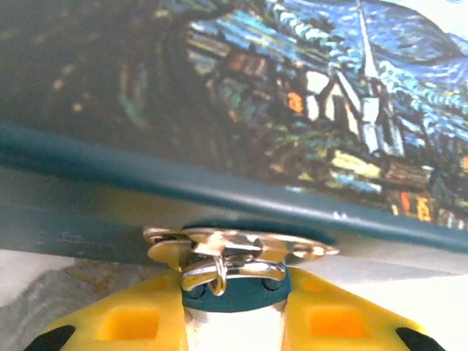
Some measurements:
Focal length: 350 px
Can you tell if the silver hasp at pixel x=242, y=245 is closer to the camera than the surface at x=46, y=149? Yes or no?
No
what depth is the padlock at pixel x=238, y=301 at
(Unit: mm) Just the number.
74
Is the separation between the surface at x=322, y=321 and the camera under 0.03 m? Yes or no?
No
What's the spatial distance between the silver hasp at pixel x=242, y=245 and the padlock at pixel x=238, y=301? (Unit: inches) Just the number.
0.6
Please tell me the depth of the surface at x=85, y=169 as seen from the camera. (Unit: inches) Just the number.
1.9
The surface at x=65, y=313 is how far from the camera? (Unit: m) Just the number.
0.099
